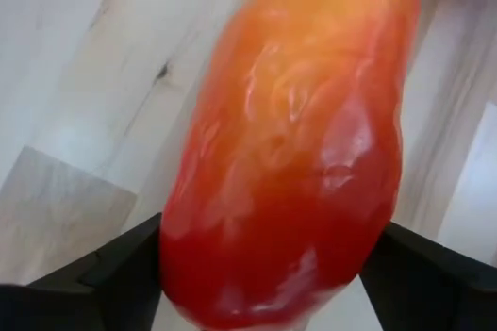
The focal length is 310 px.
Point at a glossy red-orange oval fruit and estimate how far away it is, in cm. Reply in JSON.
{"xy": [283, 141], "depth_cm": 6.8}
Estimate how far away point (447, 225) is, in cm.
13.8
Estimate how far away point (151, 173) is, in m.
0.118
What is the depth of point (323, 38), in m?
0.070
